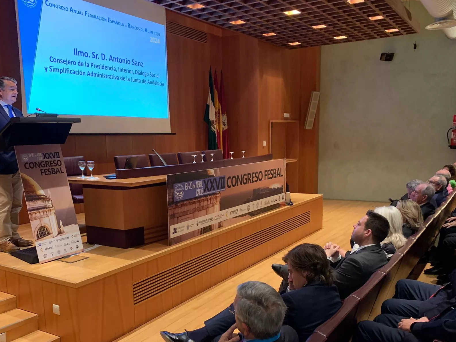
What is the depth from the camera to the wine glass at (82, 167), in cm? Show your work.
Edges: (82, 160), (82, 178)
Physical size across the view ≈ 16.1 cm
Size in pixels = 178 - 160 = 18 px
Focal length ≈ 390 px
Depth = focal length × physical size / size in pixels = 390 × 16.1 / 18 = 348.8 cm
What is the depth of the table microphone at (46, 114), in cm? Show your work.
Edges: (35, 109), (57, 116)
Physical size across the view ≈ 18.2 cm
Size in pixels = √((57 - 35)² + (116 - 109)²) = 23 px
Depth = focal length × physical size / size in pixels = 390 × 18.2 / 23 = 308.6 cm
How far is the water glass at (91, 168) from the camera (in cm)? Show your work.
Edges: (89, 160), (93, 179)
Physical size across the view ≈ 17.8 cm
Size in pixels = √((93 - 89)² + (179 - 160)²) = 19 px
Depth = focal length × physical size / size in pixels = 390 × 17.8 / 19 = 365.4 cm
